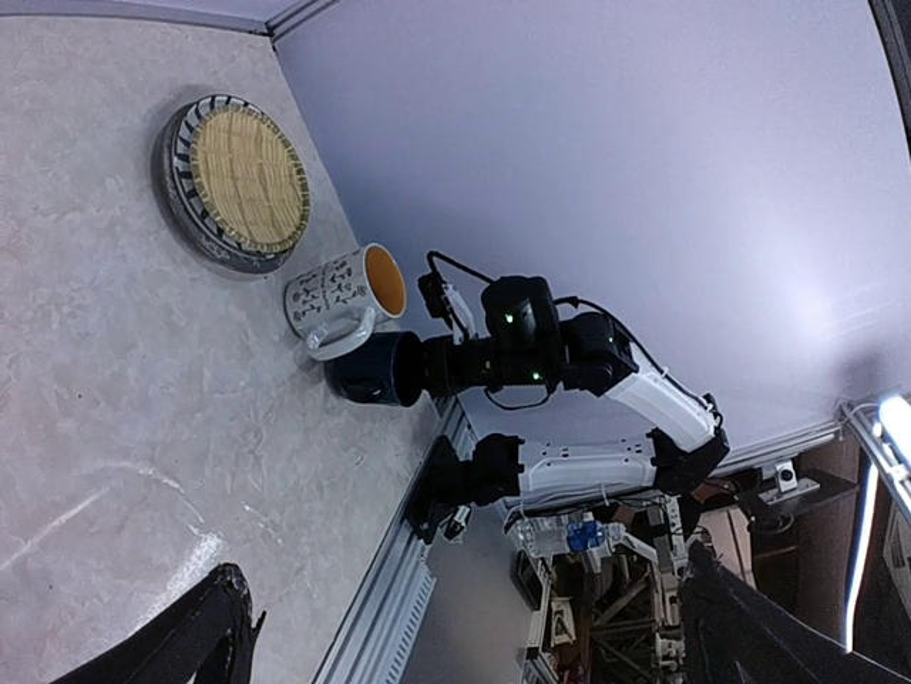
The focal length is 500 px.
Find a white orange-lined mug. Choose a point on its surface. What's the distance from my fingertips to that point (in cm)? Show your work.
Where the fingertips would meet: pixel (463, 592), depth ≈ 9.4 cm
White orange-lined mug: pixel (336, 302), depth ≈ 53.0 cm
Ahead = object depth − fingertip depth = 53.0 − 9.4 = 43.6 cm
Right of the fingertips ≈ -13.0 cm
Down from the fingertips ≈ -9.4 cm
Distance = √(ahead² + right² + down²) = √(43.6² + (-13.0)² + (-9.4)²) = 46.5 cm
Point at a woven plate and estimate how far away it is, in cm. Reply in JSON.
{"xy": [248, 170], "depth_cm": 50.8}
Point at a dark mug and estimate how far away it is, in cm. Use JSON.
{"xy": [385, 371], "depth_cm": 55.7}
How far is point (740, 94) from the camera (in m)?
0.60
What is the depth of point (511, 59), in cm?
66.7
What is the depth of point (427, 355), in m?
0.57
